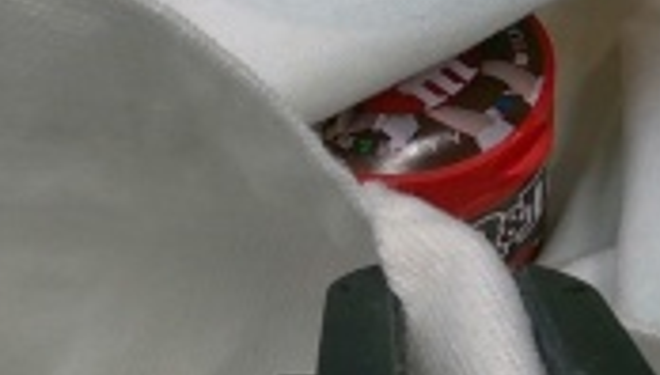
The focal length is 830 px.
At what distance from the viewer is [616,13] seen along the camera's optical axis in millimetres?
247

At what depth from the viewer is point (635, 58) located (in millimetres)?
231

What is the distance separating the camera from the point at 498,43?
0.18 metres

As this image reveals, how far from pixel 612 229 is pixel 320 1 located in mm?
97

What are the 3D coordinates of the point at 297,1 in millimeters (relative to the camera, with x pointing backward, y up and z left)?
(-161, 34, 6)

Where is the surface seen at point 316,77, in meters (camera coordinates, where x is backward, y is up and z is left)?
(-0.156, 0.020, 0.002)

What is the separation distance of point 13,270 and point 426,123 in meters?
0.08

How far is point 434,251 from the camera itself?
3.81 inches

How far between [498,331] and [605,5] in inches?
7.46

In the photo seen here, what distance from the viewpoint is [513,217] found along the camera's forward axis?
18.3 centimetres

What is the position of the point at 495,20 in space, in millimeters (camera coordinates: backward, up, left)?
(-160, 31, -32)

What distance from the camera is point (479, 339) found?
0.284 ft

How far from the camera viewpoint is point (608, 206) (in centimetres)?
21.1

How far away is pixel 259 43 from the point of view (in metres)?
0.16

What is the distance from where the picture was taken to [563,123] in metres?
0.24

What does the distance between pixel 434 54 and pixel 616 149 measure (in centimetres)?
8.5
